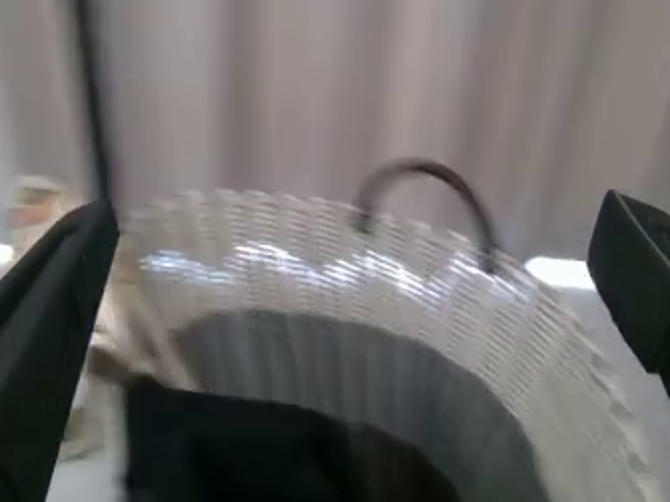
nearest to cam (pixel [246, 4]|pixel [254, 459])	pixel [254, 459]
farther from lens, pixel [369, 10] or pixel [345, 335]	pixel [369, 10]
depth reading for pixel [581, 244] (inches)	53.5
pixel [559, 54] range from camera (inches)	44.6
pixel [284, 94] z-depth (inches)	44.7
